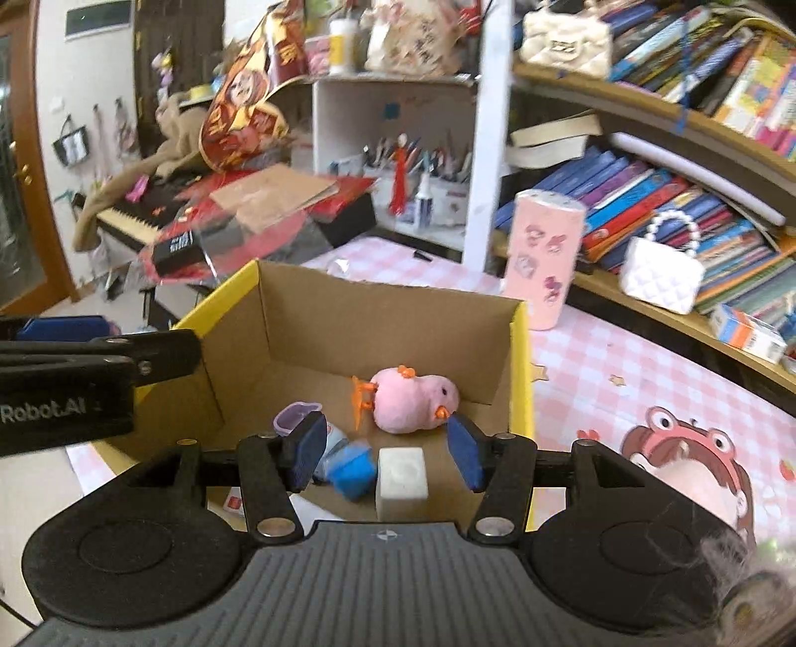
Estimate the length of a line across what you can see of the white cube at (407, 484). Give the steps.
Actual size: about 3.2 cm
Endpoints: (376, 484), (428, 484)
Size in pixels = 428 - 376 = 52 px
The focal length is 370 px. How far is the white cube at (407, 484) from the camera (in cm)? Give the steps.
Distance from the camera = focal length * actual size / size in pixels = 370 * 3.2 / 52 = 22.8 cm
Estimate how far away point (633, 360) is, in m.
0.404
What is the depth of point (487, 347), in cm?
29.7
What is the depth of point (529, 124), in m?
0.498
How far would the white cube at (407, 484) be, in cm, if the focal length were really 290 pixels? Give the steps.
Distance from the camera = focal length * actual size / size in pixels = 290 * 3.2 / 52 = 17.8 cm
